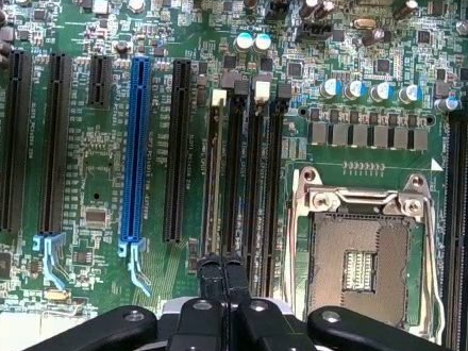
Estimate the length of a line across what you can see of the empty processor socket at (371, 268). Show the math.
Actual size: about 4.9 cm
Endpoints: (310, 265), (406, 271)
Apparent size = sqrt((406 - 310)^2 + (271 - 265)^2) = 96 px
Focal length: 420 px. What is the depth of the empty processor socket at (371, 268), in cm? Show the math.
Depth = focal length * actual size / apparent size = 420 * 4.9 / 96 = 21.4 cm
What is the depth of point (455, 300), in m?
0.210
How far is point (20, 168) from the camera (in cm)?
20.9
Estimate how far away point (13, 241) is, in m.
0.212
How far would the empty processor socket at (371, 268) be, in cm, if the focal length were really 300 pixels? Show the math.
Depth = focal length * actual size / apparent size = 300 * 4.9 / 96 = 15.3 cm
